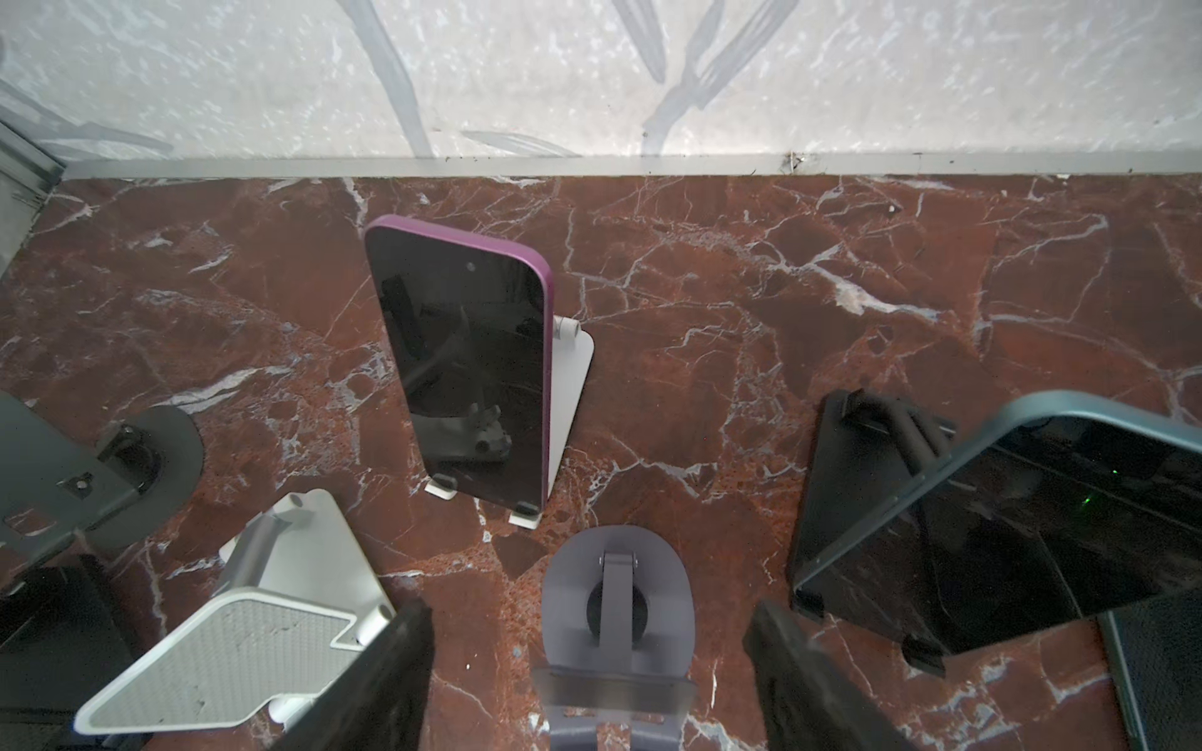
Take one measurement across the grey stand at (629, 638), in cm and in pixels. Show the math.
Real size ≈ 8.0 cm
Endpoints: (543, 638), (694, 638)
Size in pixels = 694 - 543 = 151 px
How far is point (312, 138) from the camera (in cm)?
38.1
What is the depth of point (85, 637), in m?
0.24
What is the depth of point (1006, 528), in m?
0.13
